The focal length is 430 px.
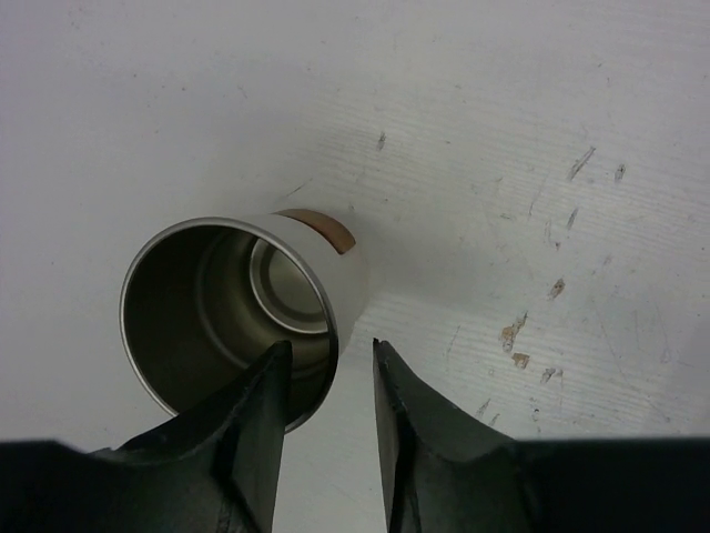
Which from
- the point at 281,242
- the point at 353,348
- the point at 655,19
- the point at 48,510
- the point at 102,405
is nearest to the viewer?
the point at 48,510

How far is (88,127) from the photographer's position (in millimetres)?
227

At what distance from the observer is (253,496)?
0.215 ft

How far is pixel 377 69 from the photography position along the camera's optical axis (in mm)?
189

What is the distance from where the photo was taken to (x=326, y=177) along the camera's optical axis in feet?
0.67

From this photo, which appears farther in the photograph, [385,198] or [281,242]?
[385,198]

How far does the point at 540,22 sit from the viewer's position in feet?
0.56

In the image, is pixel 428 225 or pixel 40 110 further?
pixel 40 110

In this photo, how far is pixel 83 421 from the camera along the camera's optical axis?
0.907ft

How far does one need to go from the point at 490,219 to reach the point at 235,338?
124 mm

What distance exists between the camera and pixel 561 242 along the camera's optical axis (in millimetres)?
189

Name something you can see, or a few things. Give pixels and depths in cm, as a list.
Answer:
- small brown cup (239, 305): 19.9 cm

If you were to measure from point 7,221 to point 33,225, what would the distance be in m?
0.02

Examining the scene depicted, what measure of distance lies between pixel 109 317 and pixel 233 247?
0.12m

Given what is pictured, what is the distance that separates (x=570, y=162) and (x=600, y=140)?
1.4 cm

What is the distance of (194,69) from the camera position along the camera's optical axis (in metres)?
0.21

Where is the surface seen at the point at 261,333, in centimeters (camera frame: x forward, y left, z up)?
(20.4, 4.7, -3.0)

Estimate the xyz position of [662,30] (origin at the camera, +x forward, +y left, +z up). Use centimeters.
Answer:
(16.4, -11.5, 9.1)
